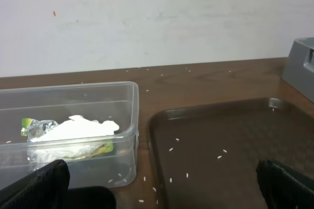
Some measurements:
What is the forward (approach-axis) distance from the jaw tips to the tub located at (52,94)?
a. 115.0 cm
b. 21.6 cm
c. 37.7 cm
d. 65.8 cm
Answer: b
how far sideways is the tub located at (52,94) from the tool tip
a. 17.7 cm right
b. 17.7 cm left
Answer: b
